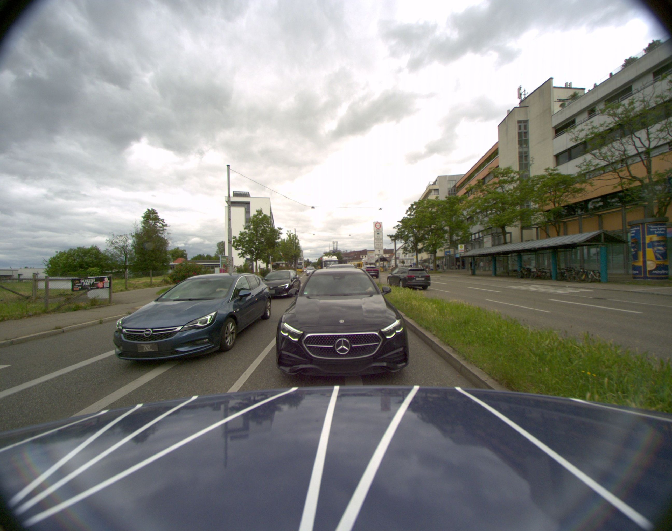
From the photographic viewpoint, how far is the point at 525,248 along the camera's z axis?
20915 millimetres

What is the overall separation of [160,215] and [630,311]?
69.6m

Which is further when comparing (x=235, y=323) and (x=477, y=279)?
(x=477, y=279)

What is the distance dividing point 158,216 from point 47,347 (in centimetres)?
5989

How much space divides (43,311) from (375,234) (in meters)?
14.3

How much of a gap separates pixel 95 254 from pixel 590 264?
68875mm

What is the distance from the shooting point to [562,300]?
442 inches

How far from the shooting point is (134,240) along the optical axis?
152 ft

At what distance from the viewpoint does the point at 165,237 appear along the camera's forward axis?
56.1 m

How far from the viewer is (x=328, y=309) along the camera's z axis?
13.0ft

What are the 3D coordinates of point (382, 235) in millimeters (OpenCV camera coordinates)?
(2738, -1981, 14432)

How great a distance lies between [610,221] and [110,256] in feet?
240

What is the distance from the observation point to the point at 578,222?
87.3 feet

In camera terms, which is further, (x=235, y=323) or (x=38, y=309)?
(x=38, y=309)

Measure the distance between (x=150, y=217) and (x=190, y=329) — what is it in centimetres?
6188

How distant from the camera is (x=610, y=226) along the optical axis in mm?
23690

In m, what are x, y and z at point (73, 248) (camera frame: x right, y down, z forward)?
(-41.49, -3.09, 37.06)

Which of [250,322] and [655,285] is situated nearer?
[250,322]

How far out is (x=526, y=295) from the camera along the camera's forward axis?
512 inches

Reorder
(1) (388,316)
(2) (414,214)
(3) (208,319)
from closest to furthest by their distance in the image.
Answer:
(1) (388,316) < (3) (208,319) < (2) (414,214)

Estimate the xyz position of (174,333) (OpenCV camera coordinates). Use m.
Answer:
(-2.56, 1.02, 3.71)

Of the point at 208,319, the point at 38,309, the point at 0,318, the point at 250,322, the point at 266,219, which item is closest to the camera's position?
the point at 208,319

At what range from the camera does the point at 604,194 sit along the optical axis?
2420 cm
